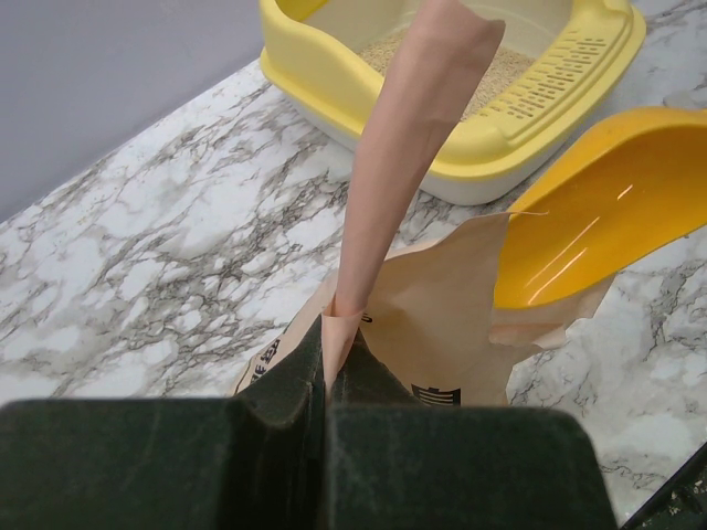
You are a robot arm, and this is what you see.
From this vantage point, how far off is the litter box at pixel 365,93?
Approximately 38.3 cm.

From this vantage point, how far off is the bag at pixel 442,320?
Approximately 14.7 cm.

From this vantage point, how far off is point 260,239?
Approximately 47.9 cm.

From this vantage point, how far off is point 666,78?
Approximately 46.4 cm.

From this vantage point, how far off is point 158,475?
Approximately 3.1 cm.

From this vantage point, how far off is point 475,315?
Approximately 14.9 cm.

